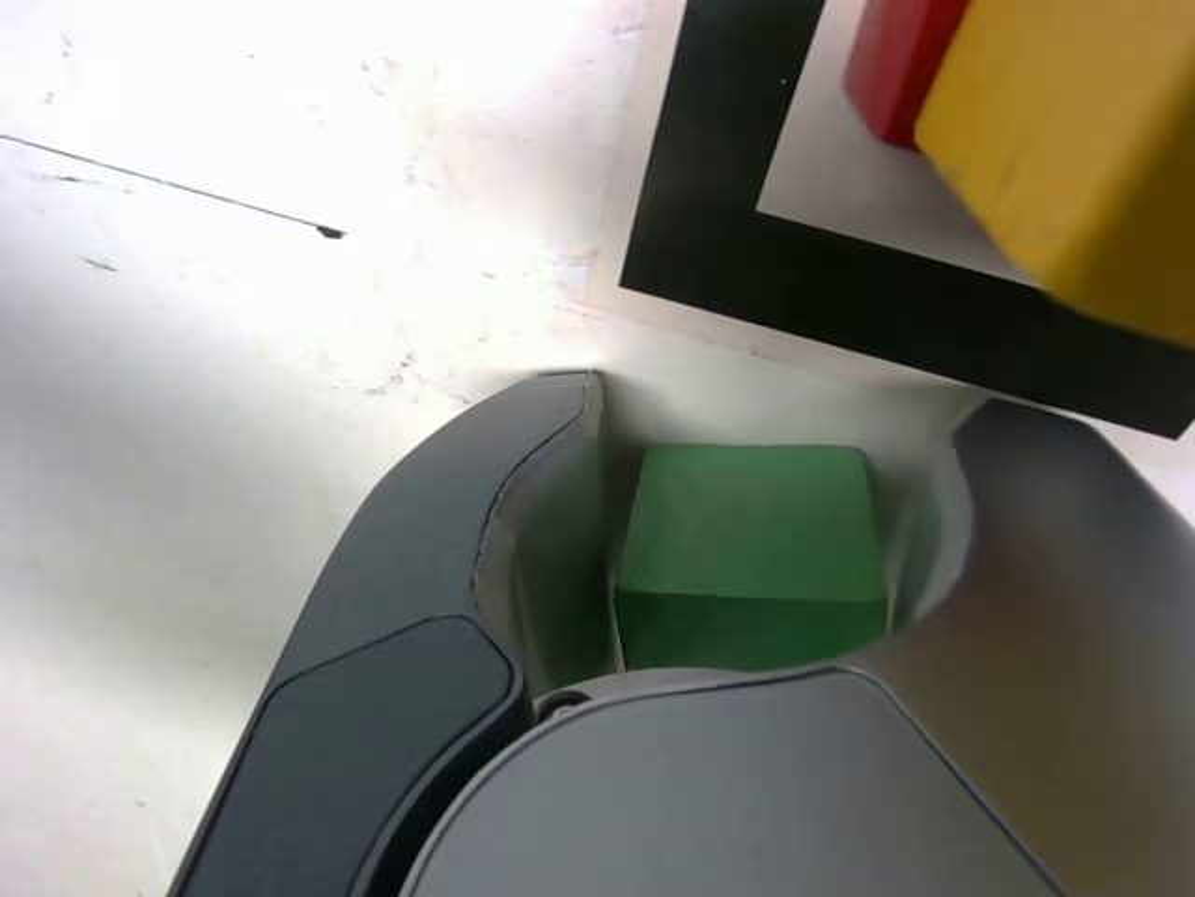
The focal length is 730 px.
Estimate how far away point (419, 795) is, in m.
0.060
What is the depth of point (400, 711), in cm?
6.7
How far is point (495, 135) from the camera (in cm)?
11.5
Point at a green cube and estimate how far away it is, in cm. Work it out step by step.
Pixel: (753, 569)
Opposite edges: (625, 556), (880, 559)
Size in the image = √((880 − 625)² + (559 − 556)²) = 255 px
Real size ≈ 3.9 cm
Depth = focal length × real size / size in the image = 730 × 3.9 / 255 = 11.2 cm
